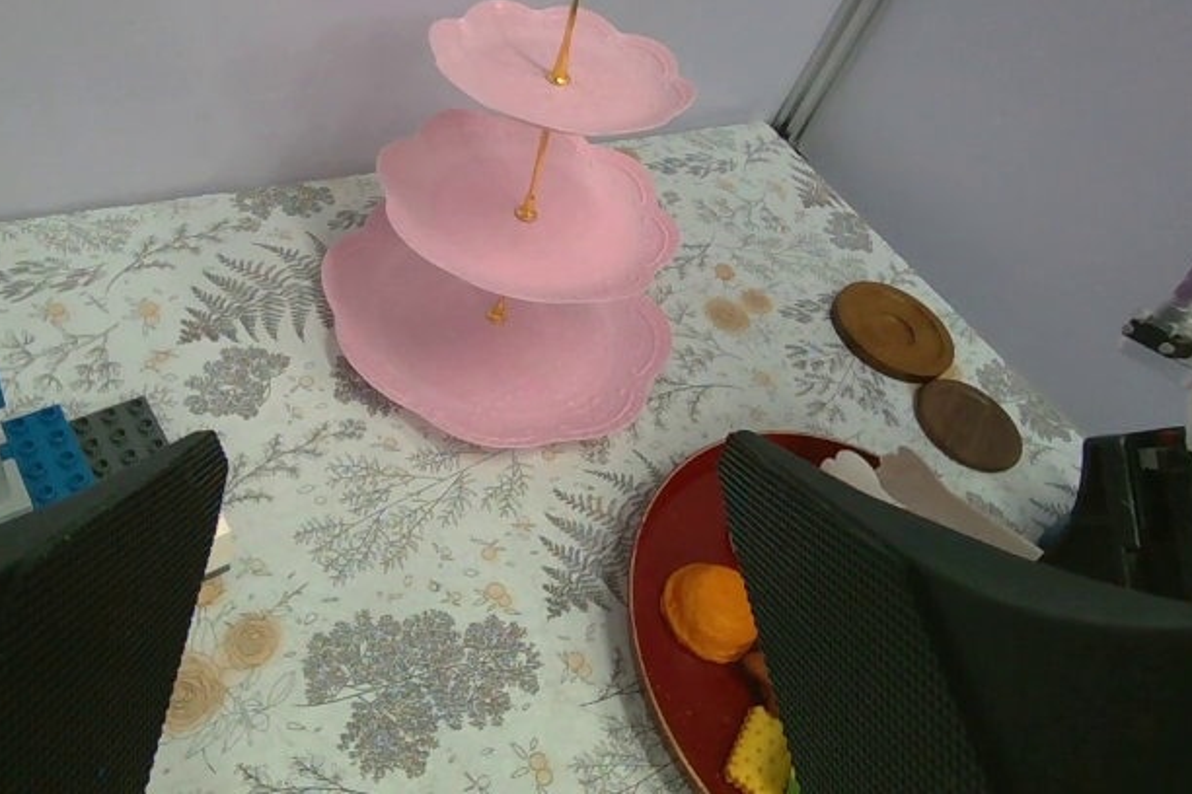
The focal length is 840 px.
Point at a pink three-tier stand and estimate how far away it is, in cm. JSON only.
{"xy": [503, 327], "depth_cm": 63.1}
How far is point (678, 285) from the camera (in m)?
0.717
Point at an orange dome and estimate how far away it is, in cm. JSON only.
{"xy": [704, 598], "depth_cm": 49.3}
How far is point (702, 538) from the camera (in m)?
0.550
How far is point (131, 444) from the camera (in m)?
0.496
